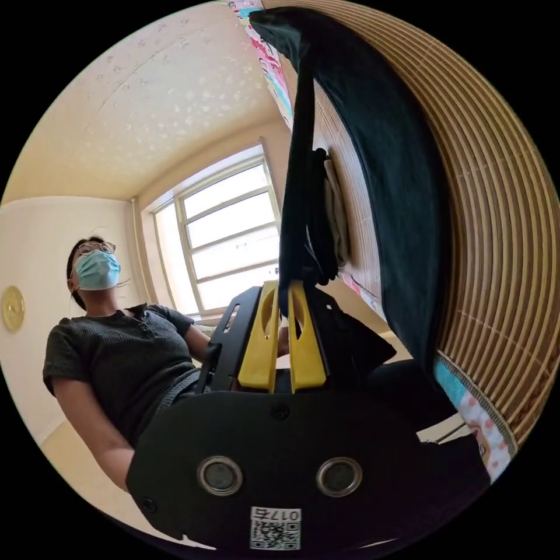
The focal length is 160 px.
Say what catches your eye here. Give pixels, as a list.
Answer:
- pants (385, 192)
- mat (501, 233)

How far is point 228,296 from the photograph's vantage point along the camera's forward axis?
2.070 m
